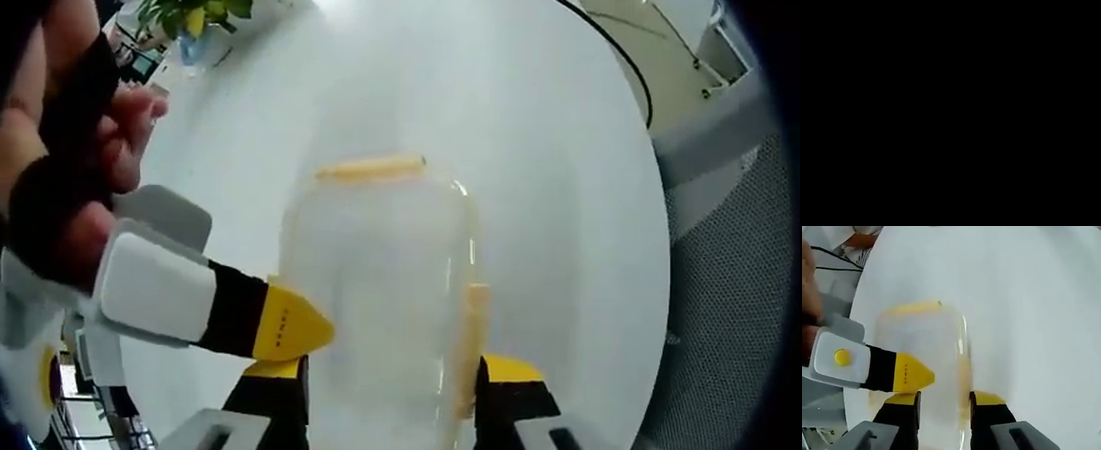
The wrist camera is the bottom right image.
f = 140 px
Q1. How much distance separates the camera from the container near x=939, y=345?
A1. about 206 millimetres

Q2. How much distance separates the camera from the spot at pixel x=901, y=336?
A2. about 220 millimetres

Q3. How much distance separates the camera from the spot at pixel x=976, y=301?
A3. about 208 millimetres

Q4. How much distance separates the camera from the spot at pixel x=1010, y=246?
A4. about 216 millimetres

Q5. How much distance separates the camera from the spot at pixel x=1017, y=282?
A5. about 201 millimetres

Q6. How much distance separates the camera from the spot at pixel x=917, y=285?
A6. about 233 millimetres

